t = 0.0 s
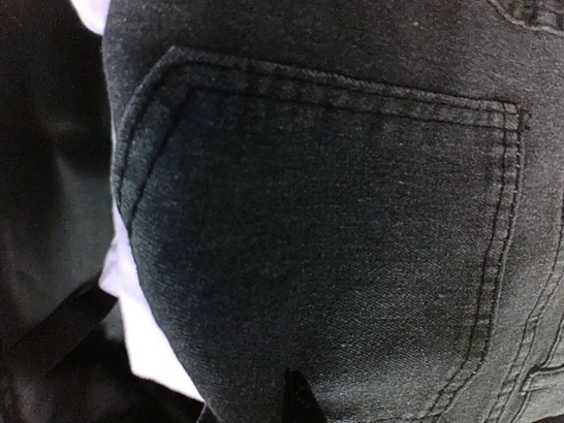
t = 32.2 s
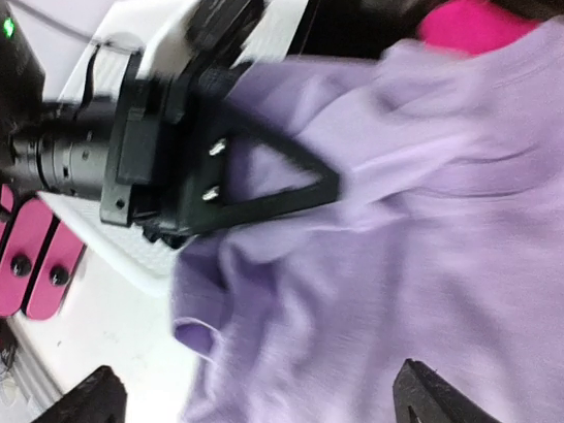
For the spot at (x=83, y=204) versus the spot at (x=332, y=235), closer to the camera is the spot at (x=332, y=235).
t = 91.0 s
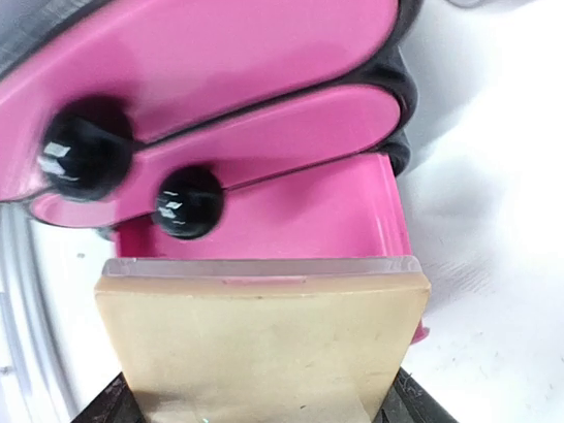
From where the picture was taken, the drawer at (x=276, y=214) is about 0.216 metres away.
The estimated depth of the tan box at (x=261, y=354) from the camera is 0.072 metres.
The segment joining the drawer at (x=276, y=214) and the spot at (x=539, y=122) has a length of 0.191 metres.
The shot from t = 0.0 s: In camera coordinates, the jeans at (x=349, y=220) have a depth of 0.101 metres.
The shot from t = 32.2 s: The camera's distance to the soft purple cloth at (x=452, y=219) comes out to 0.171 metres.
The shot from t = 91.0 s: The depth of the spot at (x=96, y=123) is 0.087 metres.
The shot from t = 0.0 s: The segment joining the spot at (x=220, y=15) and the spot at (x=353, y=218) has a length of 0.067 metres.
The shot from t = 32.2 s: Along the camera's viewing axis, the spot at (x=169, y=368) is 0.336 metres out.
